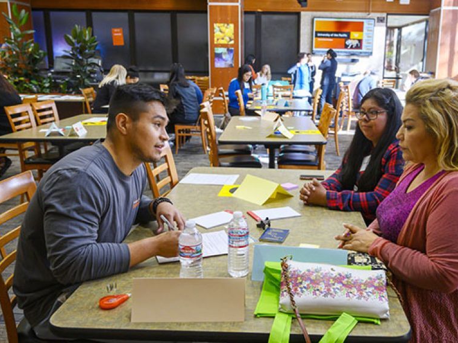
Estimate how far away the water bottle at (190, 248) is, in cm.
133.9
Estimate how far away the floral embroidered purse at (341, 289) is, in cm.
114.6
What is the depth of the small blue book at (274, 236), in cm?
166.0
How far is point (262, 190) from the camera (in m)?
2.143
